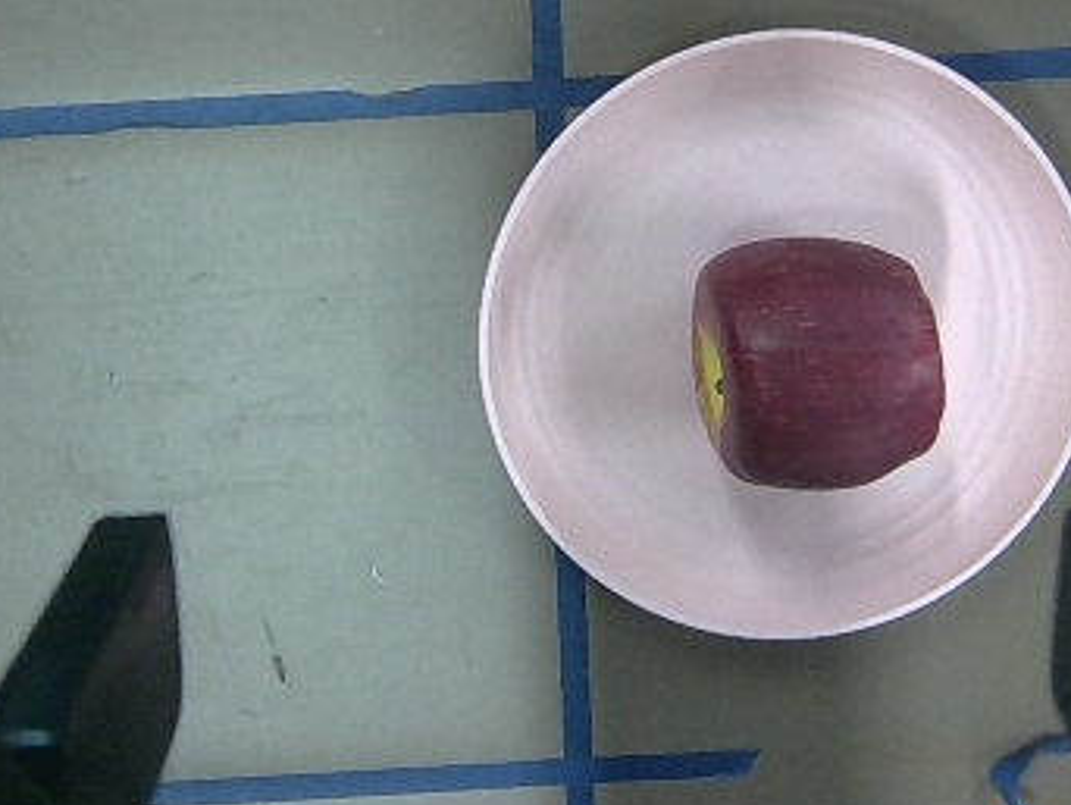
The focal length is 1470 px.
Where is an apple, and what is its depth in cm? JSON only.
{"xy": [812, 330], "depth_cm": 41.1}
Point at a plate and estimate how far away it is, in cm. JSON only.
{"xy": [778, 133], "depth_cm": 47.6}
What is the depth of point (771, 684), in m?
0.51
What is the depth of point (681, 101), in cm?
46.5
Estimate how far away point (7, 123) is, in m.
0.48
